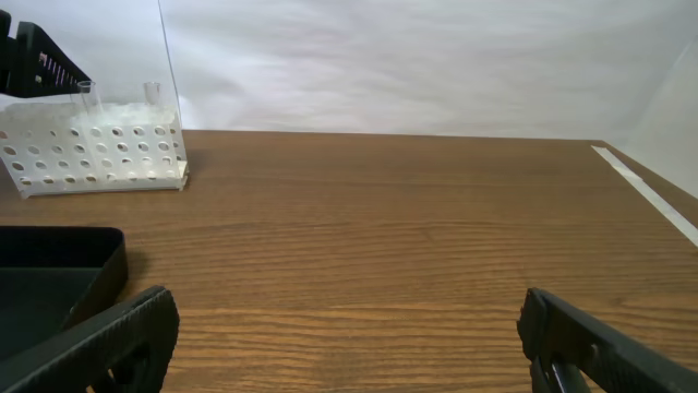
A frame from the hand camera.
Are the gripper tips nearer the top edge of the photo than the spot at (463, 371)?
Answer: Yep.
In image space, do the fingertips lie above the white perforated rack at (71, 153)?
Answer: Nope.
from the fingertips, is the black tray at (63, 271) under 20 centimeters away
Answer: nope
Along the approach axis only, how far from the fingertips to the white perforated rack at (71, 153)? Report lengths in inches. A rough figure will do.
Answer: The white perforated rack at (71, 153) is 11 inches ahead.
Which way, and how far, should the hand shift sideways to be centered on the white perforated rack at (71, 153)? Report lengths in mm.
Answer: Approximately 334 millimeters left.
